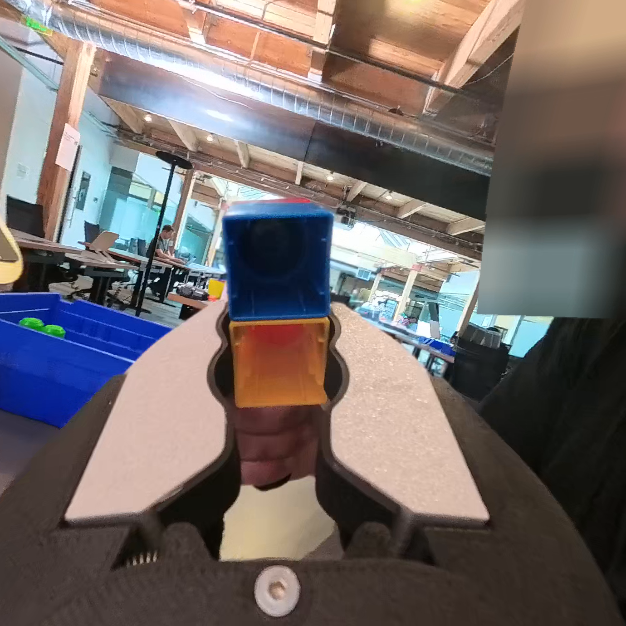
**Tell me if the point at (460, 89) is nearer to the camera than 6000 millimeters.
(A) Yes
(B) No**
A

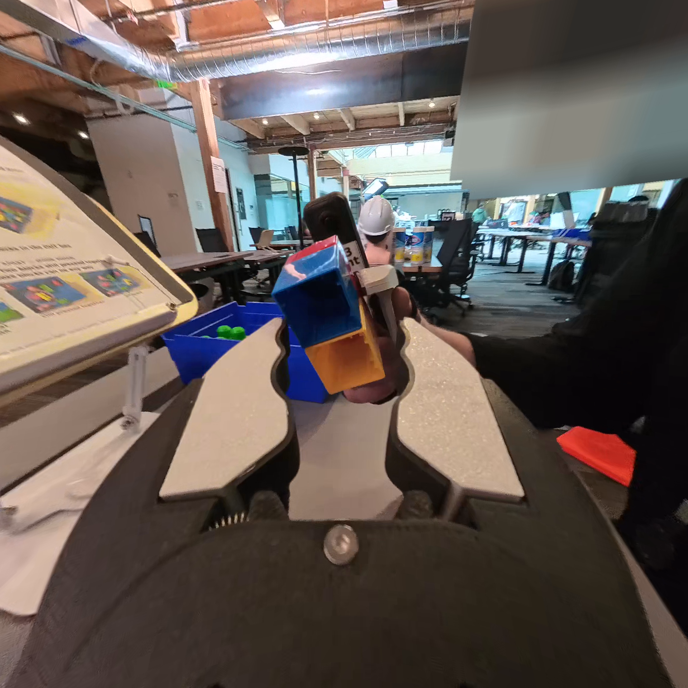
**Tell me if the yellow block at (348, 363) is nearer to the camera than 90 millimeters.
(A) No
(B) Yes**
A

